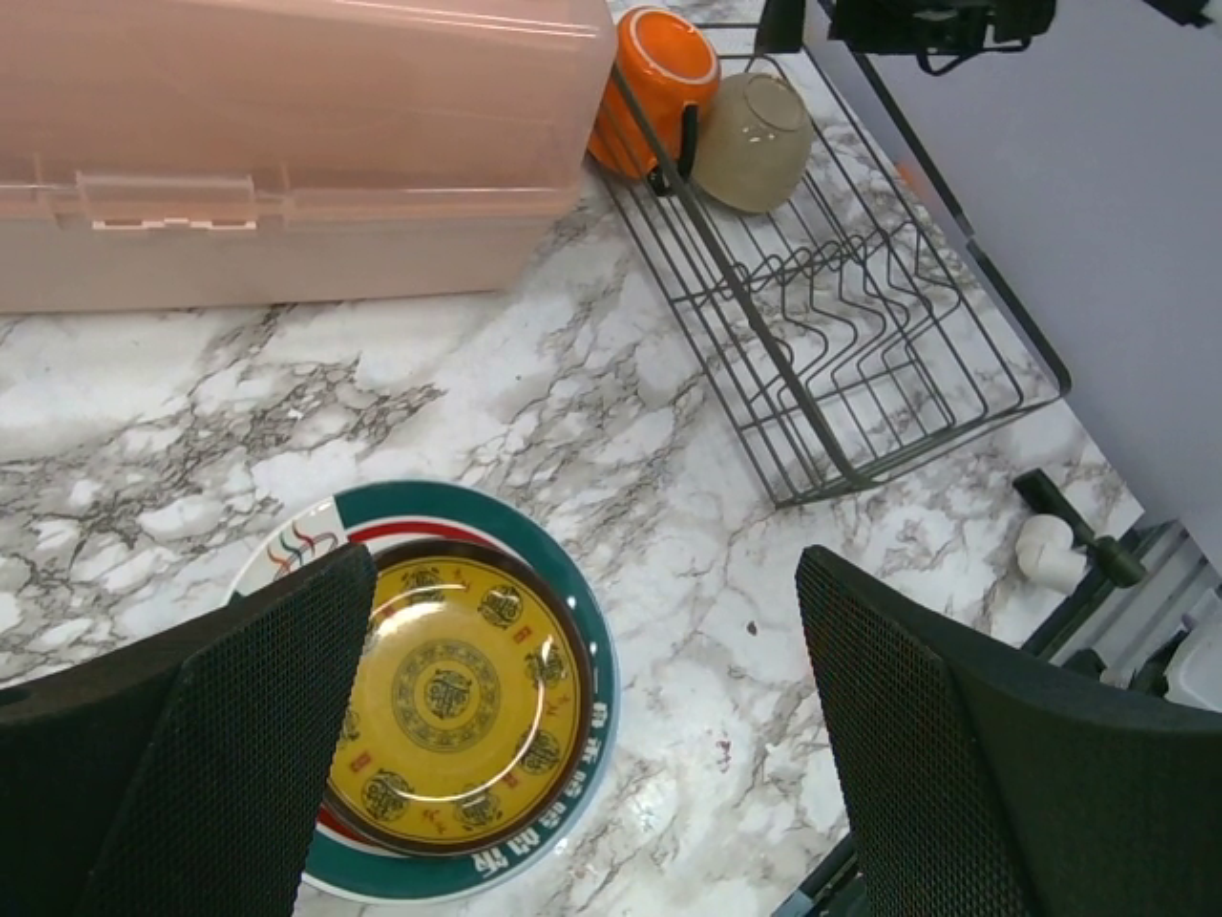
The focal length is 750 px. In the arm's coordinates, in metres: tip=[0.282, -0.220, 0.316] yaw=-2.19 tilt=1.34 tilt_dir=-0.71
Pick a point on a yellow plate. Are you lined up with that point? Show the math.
Yellow plate: pixel (453, 692)
Spot straight below the gripper: (418, 715)
Gap right in the picture: about 0.017 m
Gap up in the picture: about 0.012 m
Picture right, in the arm's axes = (cos(yaw), sin(yaw)) = (cos(-2.19), sin(-2.19)) = (-0.580, -0.814)
Picture up, in the arm's axes = (-sin(yaw), cos(yaw)) = (0.814, -0.580)
Move = gap right * picture right + gap up * picture up = 0.017 * (-0.580, -0.814) + 0.012 * (0.814, -0.580) = (0.000, -0.021) m
New position = tip + move = (0.282, -0.220) + (0.000, -0.021) = (0.282, -0.241) m
Length of the move = sqrt(0.000^2 + (-0.021)^2) = 0.021 m
Lined up (within 0.02 m)? 0.021 >= 0.02, so no
